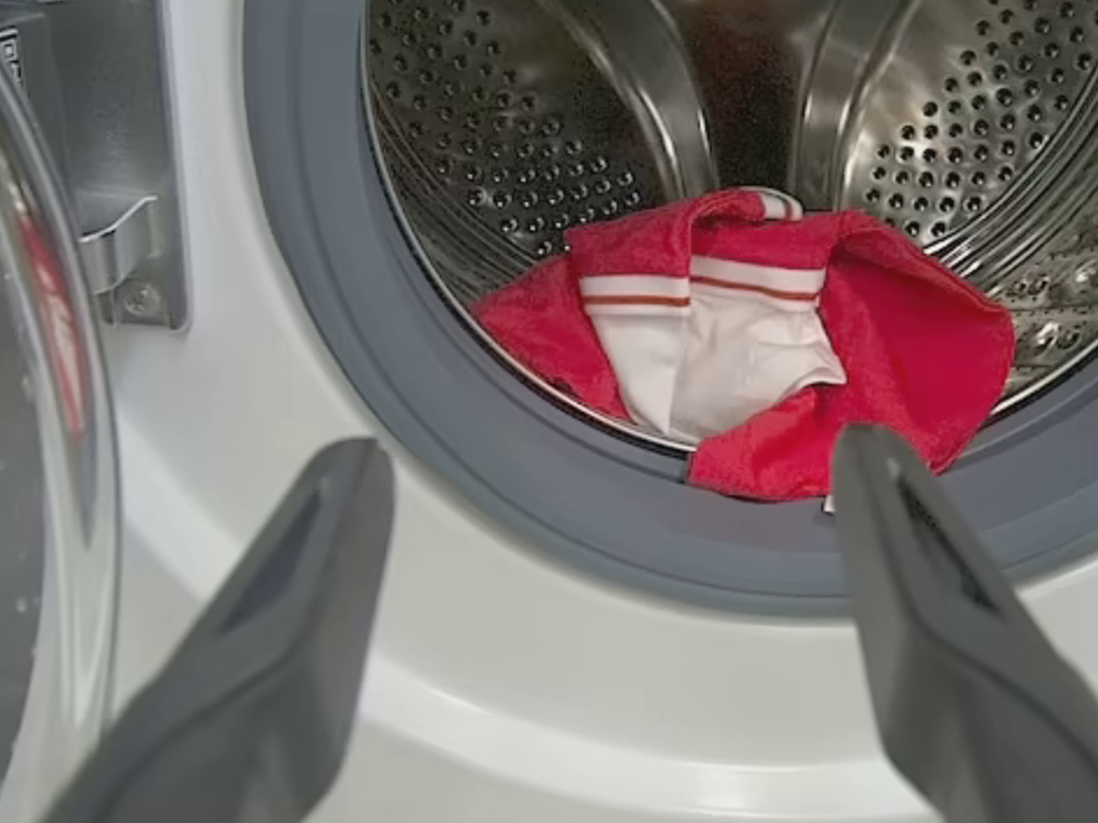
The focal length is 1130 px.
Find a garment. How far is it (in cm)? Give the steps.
Pixel: (745, 321)
Edge pixels: (680, 438), (836, 211)
Apparent span = √((836 − 680)² + (438 − 211)²) = 275 px
True span ≈ 10.4 cm
Depth = focal length × true span / apparent span = 1130 × 10.4 / 275 = 42.7 cm
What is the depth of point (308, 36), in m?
0.27
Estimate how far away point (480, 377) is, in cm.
36.1
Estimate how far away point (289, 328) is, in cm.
30.2
